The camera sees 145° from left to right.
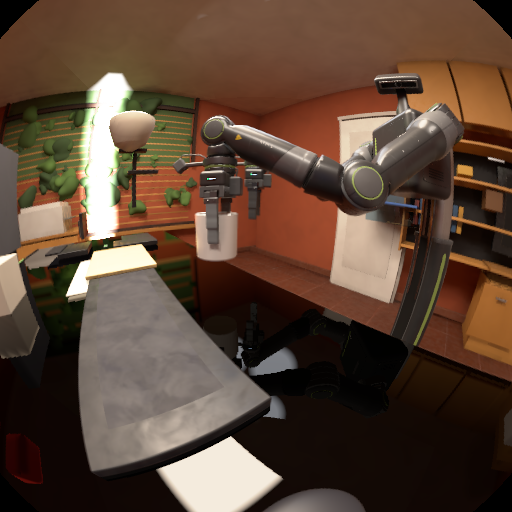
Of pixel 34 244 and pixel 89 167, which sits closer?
pixel 34 244

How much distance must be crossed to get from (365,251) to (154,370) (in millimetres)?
2294

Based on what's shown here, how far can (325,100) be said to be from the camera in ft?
7.330

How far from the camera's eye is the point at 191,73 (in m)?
1.721

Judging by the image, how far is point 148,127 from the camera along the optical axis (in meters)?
0.779

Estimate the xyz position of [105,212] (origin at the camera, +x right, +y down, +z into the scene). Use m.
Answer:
(-2.005, -0.580, 2.134)

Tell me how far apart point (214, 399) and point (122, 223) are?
2.865 m

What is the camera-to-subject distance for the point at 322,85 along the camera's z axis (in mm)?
1954

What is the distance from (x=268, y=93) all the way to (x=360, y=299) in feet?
10.218

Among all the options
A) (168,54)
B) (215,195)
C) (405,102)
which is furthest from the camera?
(168,54)

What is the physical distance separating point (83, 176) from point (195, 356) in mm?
2919

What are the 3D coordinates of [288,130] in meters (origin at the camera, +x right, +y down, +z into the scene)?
(0.539, -2.081, 2.883)

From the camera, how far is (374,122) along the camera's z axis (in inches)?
63.55

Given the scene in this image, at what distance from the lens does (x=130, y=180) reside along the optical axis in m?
2.263

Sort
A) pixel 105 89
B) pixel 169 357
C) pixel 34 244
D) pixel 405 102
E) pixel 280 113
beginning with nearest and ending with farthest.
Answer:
pixel 169 357 → pixel 405 102 → pixel 34 244 → pixel 105 89 → pixel 280 113

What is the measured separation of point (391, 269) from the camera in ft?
5.996

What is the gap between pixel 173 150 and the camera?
2.522 meters

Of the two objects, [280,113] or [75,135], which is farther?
[280,113]

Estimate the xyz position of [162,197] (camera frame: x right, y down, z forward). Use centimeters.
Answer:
(-135.4, -84.7, 263.3)

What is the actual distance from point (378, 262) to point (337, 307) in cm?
69.0

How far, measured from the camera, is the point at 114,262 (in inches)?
20.75

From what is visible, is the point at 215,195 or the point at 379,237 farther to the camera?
the point at 379,237

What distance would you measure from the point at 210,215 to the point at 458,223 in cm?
193.8
